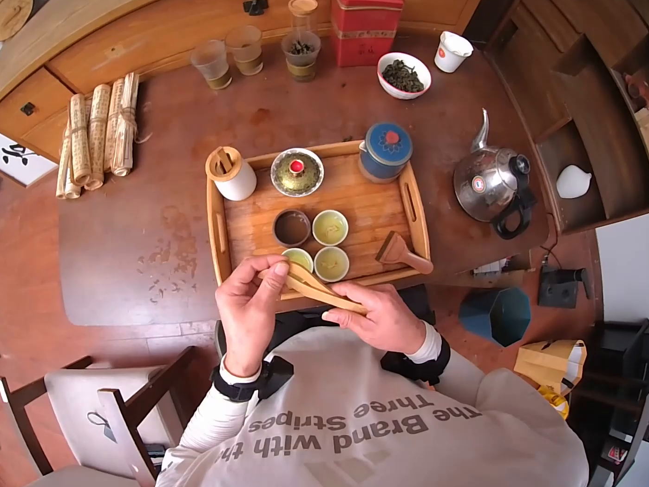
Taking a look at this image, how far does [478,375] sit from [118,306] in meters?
0.674

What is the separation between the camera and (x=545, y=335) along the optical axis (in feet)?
3.445

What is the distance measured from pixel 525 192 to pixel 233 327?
0.479 metres

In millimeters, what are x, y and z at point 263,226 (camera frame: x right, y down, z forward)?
(-105, -29, 489)

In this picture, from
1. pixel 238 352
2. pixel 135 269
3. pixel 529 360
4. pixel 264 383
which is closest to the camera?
pixel 238 352

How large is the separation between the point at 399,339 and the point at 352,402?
0.094 m

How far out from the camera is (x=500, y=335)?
0.895m

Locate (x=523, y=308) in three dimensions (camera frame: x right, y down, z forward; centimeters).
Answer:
(78.6, 25.4, 90.0)

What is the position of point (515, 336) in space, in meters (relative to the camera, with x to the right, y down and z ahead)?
(0.748, 0.358, 0.881)

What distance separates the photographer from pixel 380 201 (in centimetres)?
50.4

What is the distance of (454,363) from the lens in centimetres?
34.8

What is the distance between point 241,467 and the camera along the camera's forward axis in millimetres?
191

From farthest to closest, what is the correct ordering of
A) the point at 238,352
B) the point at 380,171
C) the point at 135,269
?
the point at 135,269
the point at 380,171
the point at 238,352

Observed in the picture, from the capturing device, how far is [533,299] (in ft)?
3.824

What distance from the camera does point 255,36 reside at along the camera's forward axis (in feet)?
1.445

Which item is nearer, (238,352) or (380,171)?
(238,352)

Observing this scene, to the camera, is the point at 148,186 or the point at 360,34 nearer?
the point at 360,34

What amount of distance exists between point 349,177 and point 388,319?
0.280m

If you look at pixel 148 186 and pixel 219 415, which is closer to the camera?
pixel 219 415

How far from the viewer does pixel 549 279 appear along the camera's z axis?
1.229m

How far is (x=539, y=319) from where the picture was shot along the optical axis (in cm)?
108.1

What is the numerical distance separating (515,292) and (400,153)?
88.8 centimetres

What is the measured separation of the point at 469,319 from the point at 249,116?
1.211 metres
